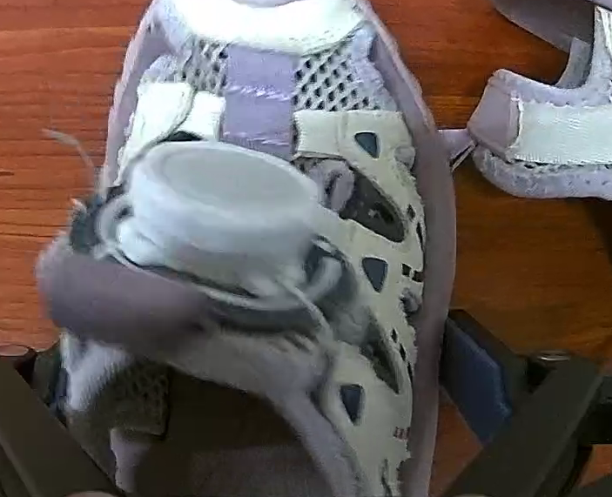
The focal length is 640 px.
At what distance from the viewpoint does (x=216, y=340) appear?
8.1 centimetres

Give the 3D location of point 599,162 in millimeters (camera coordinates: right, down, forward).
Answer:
(70, -19, 142)

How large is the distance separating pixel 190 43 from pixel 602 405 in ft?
0.345

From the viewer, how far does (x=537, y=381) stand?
9.5 centimetres

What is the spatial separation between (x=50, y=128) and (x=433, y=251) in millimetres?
116

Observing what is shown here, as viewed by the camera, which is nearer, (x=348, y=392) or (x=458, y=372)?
(x=348, y=392)

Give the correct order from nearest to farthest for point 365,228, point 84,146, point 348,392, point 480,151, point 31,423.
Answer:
point 31,423 < point 348,392 < point 365,228 < point 480,151 < point 84,146

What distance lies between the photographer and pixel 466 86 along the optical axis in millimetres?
192

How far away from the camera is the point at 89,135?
0.587 feet

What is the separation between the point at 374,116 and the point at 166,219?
6.2 centimetres

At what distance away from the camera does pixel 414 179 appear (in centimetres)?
13.9

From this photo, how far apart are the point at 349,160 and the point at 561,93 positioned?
0.058 metres

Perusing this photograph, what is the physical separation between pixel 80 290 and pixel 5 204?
109 millimetres

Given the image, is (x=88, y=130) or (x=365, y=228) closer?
(x=365, y=228)

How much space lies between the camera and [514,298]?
0.176 metres

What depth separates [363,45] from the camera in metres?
0.136

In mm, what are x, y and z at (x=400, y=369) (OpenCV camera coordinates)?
(17, 22, 114)

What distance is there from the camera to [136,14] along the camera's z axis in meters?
0.190

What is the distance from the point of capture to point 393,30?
0.640 ft

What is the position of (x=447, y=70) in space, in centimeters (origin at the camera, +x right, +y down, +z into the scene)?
(4.5, -5.5, 19.3)

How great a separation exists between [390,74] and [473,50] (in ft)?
0.230

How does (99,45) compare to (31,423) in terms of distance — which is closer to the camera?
(31,423)

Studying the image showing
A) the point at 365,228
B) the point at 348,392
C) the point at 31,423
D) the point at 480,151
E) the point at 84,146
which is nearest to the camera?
the point at 31,423
